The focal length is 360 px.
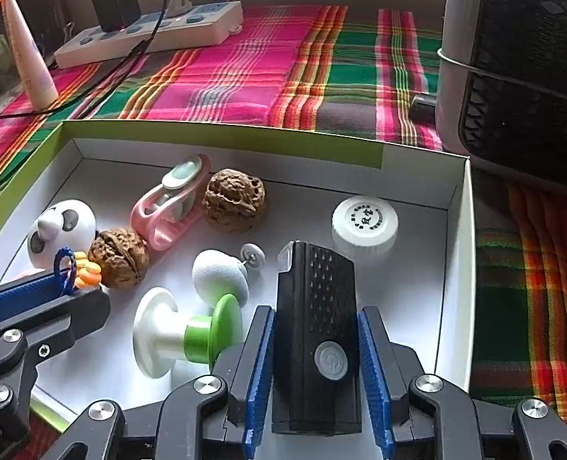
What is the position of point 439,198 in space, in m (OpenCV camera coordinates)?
(0.072, -0.015, 0.152)

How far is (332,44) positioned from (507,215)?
22.2cm

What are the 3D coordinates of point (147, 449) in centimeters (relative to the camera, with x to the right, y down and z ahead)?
(-3.2, 5.0, 6.6)

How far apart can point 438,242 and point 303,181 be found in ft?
0.23

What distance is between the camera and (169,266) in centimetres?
15.8

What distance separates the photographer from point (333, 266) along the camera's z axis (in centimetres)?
12.0

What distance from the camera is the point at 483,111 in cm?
13.8

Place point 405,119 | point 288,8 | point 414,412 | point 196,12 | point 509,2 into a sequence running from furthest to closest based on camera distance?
point 288,8 → point 196,12 → point 405,119 → point 509,2 → point 414,412

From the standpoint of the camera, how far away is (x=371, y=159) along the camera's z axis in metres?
0.15

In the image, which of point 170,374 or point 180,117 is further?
point 180,117

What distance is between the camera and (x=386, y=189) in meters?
0.16

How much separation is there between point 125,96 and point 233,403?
279mm

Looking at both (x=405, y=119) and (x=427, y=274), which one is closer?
(x=427, y=274)

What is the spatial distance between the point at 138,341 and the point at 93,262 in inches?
1.99

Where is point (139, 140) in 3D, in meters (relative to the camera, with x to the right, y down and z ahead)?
(-0.083, -0.051, 0.187)

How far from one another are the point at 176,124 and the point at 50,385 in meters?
0.14

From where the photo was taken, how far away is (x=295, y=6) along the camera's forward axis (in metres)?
0.37

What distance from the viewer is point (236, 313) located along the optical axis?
0.12 metres

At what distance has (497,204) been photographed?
15.6 centimetres

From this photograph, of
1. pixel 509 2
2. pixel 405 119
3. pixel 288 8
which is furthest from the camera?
pixel 288 8

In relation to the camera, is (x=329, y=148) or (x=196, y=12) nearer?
(x=329, y=148)

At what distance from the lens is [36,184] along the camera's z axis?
0.604 ft

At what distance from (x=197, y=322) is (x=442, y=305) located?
0.309ft
